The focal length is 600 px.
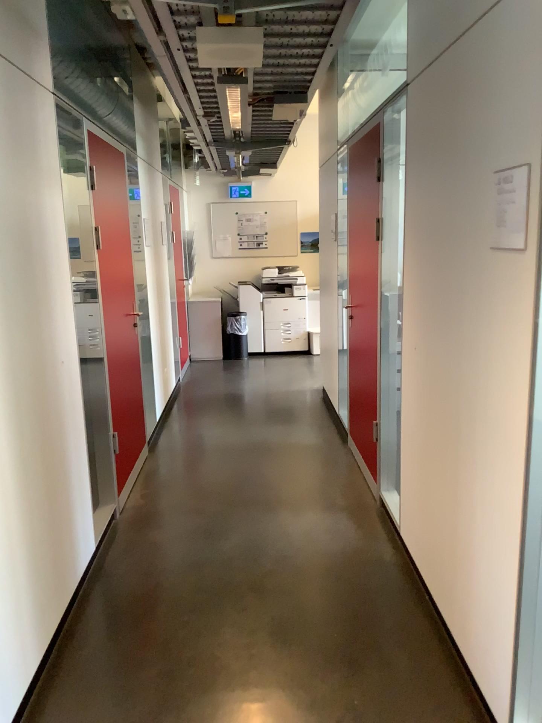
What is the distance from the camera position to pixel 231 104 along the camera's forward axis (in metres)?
3.15

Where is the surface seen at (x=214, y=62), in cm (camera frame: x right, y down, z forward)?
(-23, -122, 250)

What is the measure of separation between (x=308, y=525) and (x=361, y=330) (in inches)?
49.0

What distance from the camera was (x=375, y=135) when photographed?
124 inches

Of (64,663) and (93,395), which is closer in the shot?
(64,663)

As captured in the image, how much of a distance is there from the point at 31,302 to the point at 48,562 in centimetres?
97

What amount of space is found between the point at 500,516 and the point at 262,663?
1.08 m

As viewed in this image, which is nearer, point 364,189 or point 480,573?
point 480,573

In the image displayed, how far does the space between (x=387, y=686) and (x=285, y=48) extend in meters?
2.57

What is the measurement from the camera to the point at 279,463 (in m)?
4.13

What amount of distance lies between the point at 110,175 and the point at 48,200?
126cm

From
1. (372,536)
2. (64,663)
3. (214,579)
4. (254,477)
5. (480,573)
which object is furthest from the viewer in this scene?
(254,477)

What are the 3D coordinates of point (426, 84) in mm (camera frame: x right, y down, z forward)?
(594, -1020, 2271)

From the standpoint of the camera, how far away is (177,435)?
189 inches

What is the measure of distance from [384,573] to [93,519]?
1510 millimetres

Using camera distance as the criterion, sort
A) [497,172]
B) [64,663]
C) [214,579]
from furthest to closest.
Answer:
1. [214,579]
2. [64,663]
3. [497,172]

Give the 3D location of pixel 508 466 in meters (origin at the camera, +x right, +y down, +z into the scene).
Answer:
(0.66, 0.31, 1.65)

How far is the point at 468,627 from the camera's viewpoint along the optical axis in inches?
79.1

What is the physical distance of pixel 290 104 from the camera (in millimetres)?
3363

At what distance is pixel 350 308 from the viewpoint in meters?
3.86

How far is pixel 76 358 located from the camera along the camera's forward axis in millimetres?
2688

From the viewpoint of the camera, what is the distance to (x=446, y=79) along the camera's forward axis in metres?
2.04
